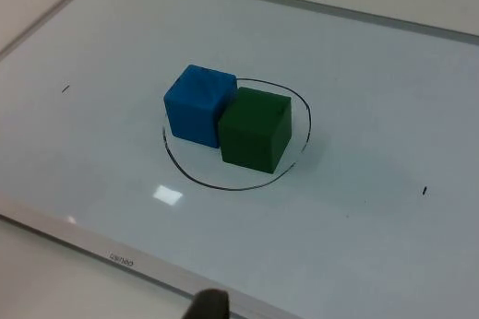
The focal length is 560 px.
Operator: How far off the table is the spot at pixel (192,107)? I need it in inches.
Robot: 2.2 in
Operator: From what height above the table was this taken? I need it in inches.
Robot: 14.9 in
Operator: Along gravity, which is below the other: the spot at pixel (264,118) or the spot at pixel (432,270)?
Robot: the spot at pixel (432,270)
